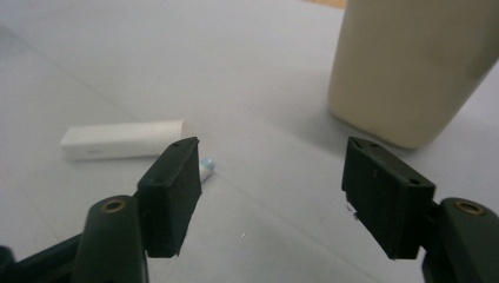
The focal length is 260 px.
need width of the short white bar at (122, 140)
Report lengths in inches. Leave out the unit.
=> 1.0
What's the distance between the stick at (206, 171) and the cream cup at (413, 71)? Report lengths in inches. Leave out the unit.
=> 5.5
Actual length of the short white bar at (122, 140), please. Report lengths in inches. Leave out the unit.
=> 3.5
Say which is nearer to the lens: the cream cup at (413, 71) or the short white bar at (122, 140).
=> cream cup
